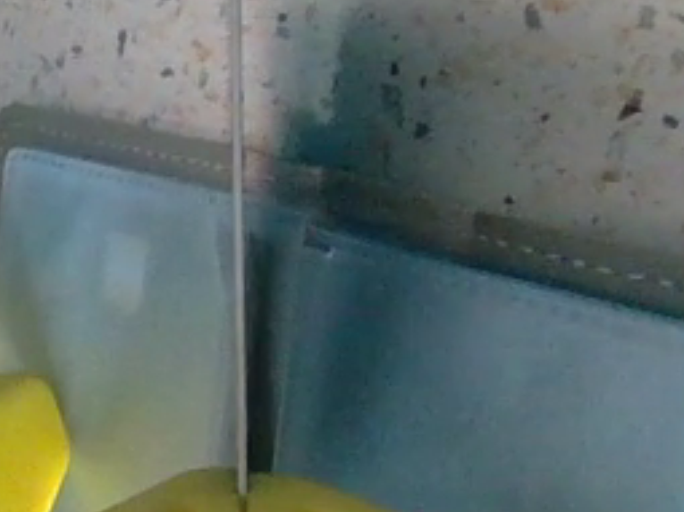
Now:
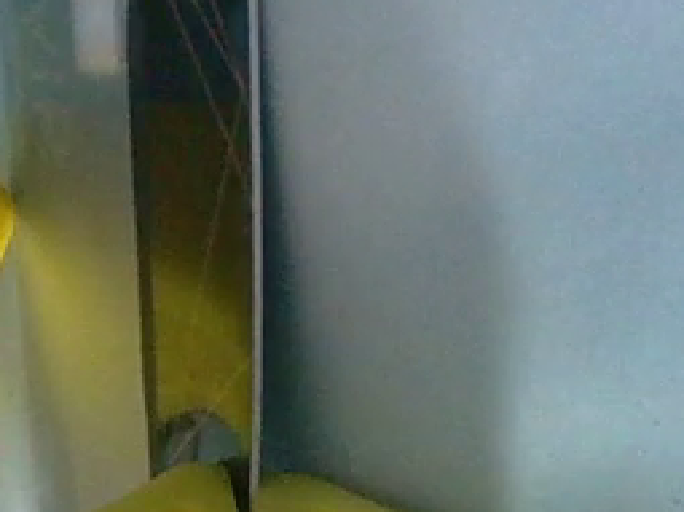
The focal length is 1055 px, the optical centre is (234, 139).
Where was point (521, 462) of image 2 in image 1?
out of view
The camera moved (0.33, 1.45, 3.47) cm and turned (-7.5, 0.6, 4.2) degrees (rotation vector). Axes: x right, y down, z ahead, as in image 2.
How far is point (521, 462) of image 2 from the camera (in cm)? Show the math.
Same point in image 1: out of view, so can't triangulate
Estimated depth ≈ 7.6 cm
